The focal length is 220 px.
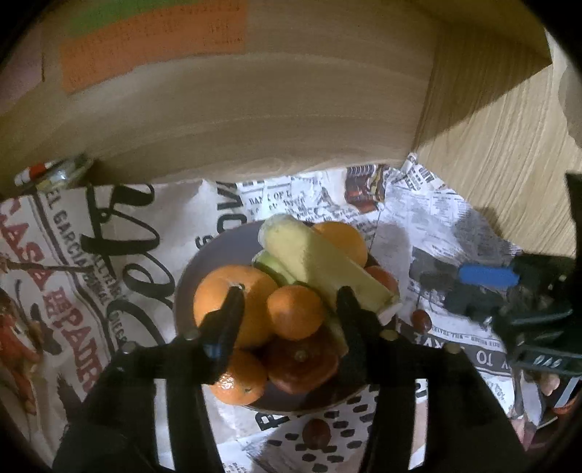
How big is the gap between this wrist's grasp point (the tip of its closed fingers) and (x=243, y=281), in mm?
34

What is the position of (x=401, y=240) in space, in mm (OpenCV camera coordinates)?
(146, 8, 270)

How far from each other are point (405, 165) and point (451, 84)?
0.599 ft

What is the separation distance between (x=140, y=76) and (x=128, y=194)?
4.86 inches

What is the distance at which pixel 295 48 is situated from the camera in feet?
0.607

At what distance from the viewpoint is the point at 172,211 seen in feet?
0.662

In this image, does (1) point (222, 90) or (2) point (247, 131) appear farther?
(2) point (247, 131)

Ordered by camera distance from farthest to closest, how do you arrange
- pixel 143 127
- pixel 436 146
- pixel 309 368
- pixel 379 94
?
pixel 436 146
pixel 379 94
pixel 143 127
pixel 309 368

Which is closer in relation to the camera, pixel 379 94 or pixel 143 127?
pixel 143 127

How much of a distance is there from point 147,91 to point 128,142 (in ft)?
0.198

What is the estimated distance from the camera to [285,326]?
114 mm

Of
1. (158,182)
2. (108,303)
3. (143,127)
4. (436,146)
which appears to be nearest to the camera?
(108,303)

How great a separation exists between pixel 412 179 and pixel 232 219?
0.327 meters

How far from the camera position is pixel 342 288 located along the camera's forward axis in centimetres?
11.2

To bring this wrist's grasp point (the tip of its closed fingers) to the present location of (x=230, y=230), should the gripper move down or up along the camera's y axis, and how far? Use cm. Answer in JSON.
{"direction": "up", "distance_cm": 3.9}

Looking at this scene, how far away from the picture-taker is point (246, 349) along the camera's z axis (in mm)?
128

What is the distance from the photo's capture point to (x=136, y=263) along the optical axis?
181mm

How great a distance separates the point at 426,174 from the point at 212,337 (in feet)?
1.348

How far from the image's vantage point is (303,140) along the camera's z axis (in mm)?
276

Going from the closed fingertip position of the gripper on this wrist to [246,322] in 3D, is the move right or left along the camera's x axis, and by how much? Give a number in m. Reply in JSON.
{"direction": "left", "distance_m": 0.027}

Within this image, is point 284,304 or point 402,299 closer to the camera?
point 284,304

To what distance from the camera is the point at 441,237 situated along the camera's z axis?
0.278 metres

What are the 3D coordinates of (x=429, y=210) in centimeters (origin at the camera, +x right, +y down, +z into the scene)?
(24.4, -4.3, 34.0)

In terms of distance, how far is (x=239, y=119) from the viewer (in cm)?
22.4

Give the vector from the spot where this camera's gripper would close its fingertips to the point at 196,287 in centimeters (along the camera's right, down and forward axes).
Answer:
(-8.3, 1.2, 5.1)

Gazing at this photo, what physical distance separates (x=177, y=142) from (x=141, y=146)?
1.67 inches

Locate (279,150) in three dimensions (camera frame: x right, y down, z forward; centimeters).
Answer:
(-1.5, -10.8, 27.4)
